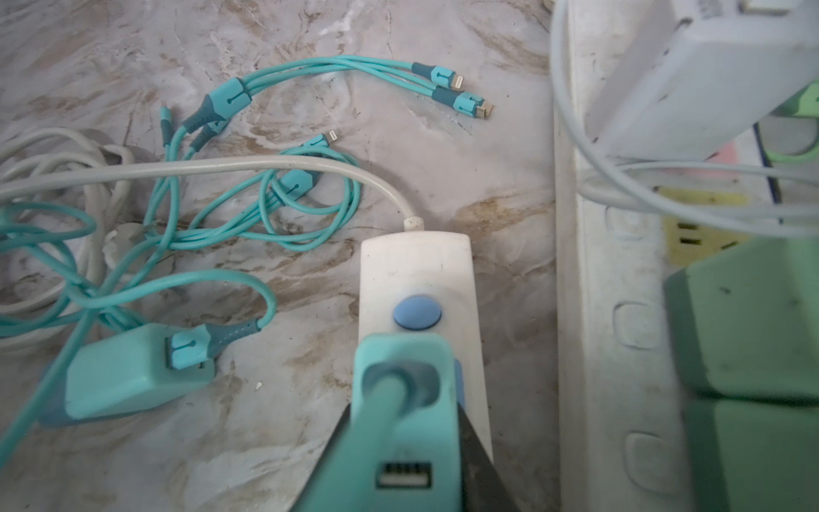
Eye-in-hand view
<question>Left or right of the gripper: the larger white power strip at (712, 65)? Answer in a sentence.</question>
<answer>To center on the larger white power strip at (712, 65), the arm must translate right.</answer>
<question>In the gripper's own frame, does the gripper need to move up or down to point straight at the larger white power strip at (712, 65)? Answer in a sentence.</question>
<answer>In the gripper frame, pointing straight at the larger white power strip at (712, 65) requires the gripper to move up.</answer>
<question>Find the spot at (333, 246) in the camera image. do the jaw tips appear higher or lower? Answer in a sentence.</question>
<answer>In the camera image, the jaw tips appear lower than the spot at (333, 246).</answer>
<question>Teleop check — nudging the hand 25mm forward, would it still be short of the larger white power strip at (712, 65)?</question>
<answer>Yes.</answer>
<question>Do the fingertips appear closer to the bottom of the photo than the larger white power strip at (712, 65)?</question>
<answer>Yes.</answer>
